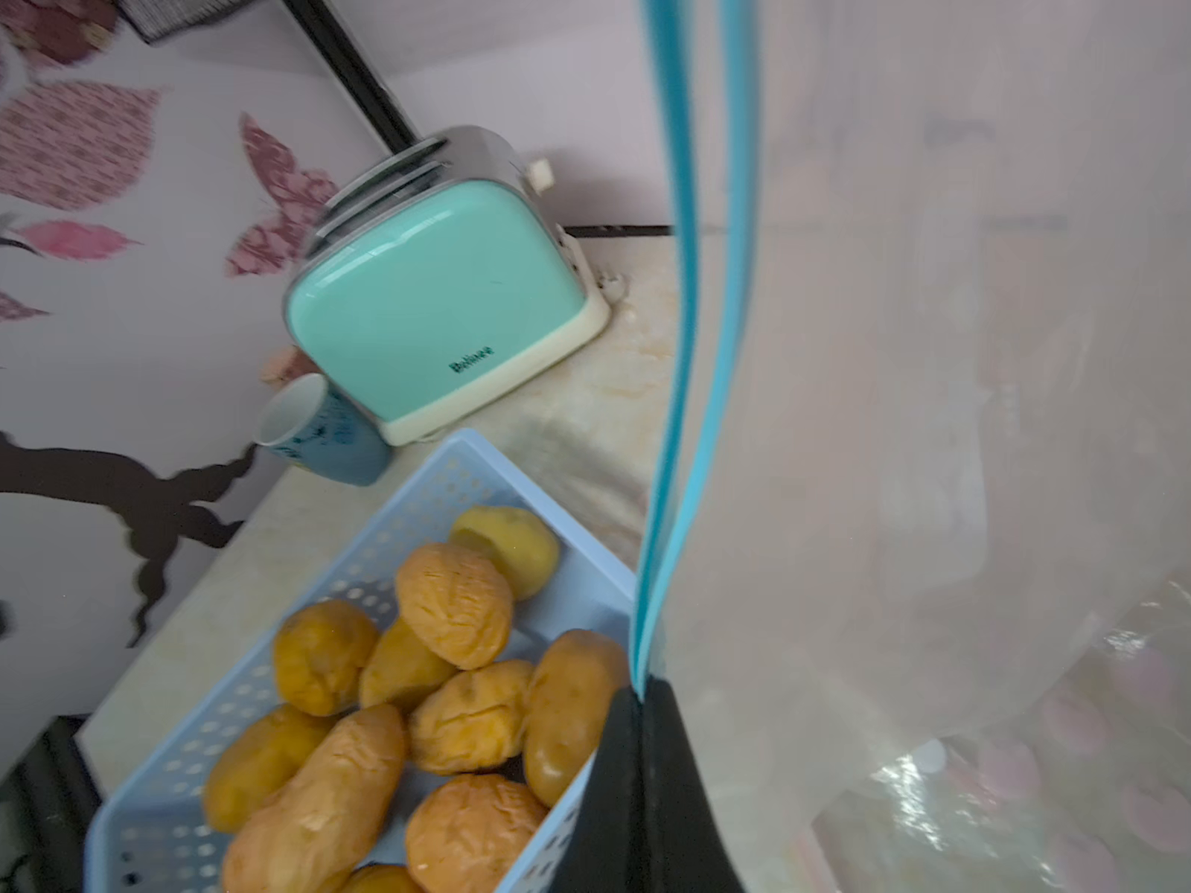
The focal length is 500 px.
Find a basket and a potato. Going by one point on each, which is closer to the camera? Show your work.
Basket: at (153, 850), depth: about 33.2 cm
Potato: at (298, 847), depth: about 25.7 cm
Compare the depths: 25.7 < 33.2
Closer: potato
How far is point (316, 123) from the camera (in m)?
0.629
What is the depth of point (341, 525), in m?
0.526
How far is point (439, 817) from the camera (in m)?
0.275
